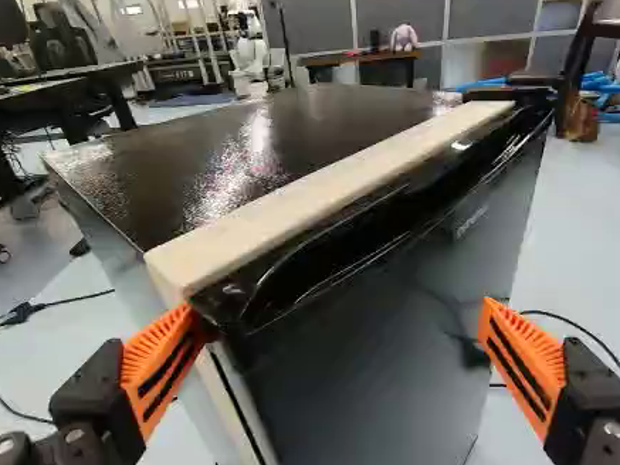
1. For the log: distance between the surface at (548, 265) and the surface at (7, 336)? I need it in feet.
I'd say 7.0 ft.
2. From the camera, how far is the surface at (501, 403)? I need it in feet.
About 2.8 ft.
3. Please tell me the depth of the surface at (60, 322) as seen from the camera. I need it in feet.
Looks like 4.6 ft.
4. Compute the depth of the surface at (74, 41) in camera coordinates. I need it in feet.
The depth is 8.2 ft.
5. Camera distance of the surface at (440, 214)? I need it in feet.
About 0.8 ft from the camera.
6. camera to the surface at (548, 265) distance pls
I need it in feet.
Its depth is about 4.2 ft.
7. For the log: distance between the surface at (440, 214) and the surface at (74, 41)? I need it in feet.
Approximately 10.2 ft.
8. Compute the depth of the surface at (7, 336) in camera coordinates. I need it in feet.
Close to 4.5 ft.
